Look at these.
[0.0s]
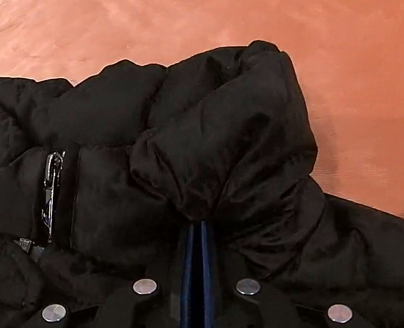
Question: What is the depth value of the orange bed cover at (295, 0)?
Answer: 195 mm.

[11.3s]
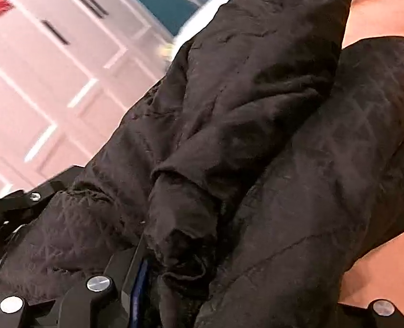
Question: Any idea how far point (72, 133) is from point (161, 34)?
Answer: 1182 mm.

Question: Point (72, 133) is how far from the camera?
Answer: 1457 mm.

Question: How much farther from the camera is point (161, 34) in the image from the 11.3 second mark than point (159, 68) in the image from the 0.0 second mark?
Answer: 2026 mm.

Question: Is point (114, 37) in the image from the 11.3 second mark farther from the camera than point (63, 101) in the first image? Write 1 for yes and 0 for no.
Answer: 1

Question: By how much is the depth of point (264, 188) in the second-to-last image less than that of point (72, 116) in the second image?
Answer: 1371 mm.

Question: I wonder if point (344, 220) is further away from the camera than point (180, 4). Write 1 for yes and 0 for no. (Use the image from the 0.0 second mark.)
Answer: 0

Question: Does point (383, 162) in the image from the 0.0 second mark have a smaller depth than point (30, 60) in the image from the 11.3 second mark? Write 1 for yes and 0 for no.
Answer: 1

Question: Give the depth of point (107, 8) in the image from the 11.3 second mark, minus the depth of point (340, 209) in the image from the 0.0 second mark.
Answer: 1724 mm.

